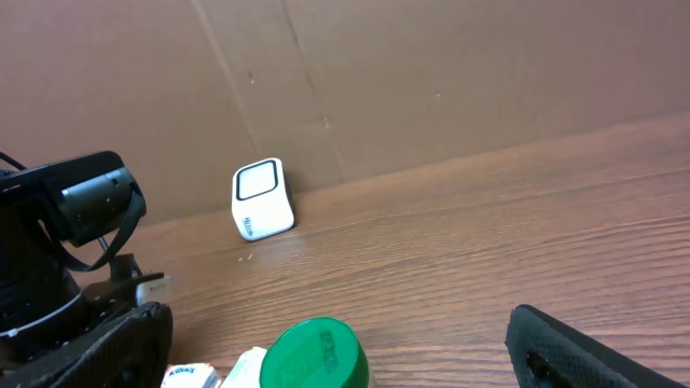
Compute the distance along the gripper's forward axis from the finger tips to the green-lidded jar. Report lengths in cm. Format: JSON
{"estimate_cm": 8.3}
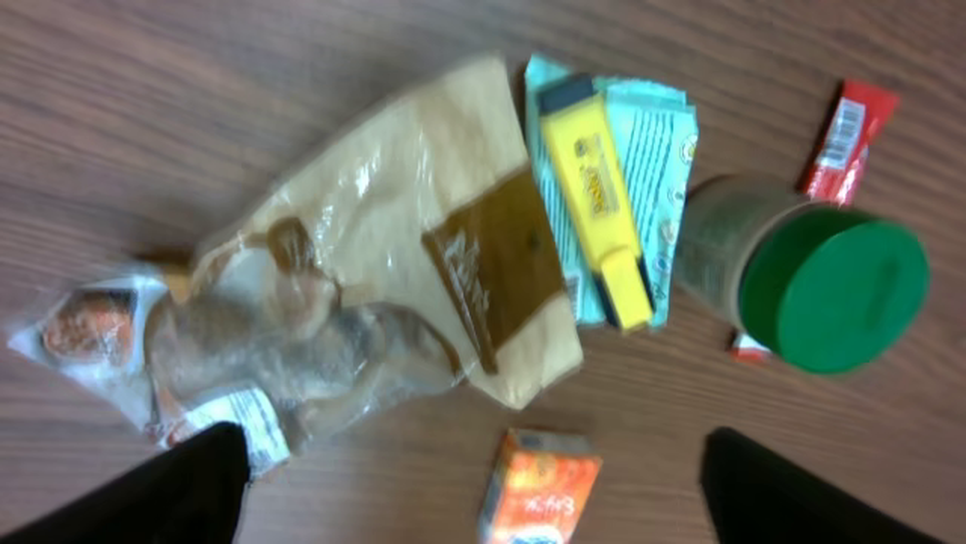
Compute the distance along the gripper's forward axis from the finger tips to the yellow highlighter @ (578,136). Report lengths in cm. Format: JSON
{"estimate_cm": 12.2}
